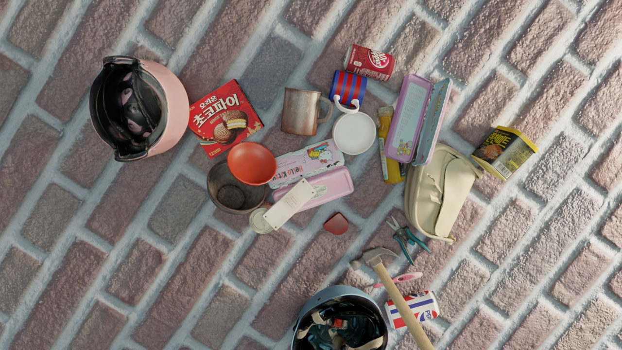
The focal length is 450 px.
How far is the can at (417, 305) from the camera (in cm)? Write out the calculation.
Endpoints: (387, 316), (437, 302)
True span ~ 13.5 cm
Span in the image = sqrt((437 - 387)**2 + (316 - 302)**2) = 52 px
Distance from the camera = focal length * true span / span in the image = 450 * 13.5 / 52 = 116.8 cm
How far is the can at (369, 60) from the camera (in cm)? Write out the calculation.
Endpoints: (345, 56), (393, 70)
True span ~ 11.7 cm
Span in the image = sqrt((393 - 345)**2 + (70 - 56)**2) = 50 px
Distance from the camera = focal length * true span / span in the image = 450 * 11.7 / 50 = 105.3 cm
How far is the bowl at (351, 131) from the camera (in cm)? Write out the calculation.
Endpoints: (331, 132), (376, 132)
True span ~ 10.9 cm
Span in the image = 376 - 331 = 45 px
Distance from the camera = focal length * true span / span in the image = 450 * 10.9 / 45 = 109.0 cm
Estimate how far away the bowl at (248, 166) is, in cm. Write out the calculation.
Endpoints: (227, 163), (276, 163)
True span ~ 11.9 cm
Span in the image = 276 - 227 = 49 px
Distance from the camera = focal length * true span / span in the image = 450 * 11.9 / 49 = 109.3 cm
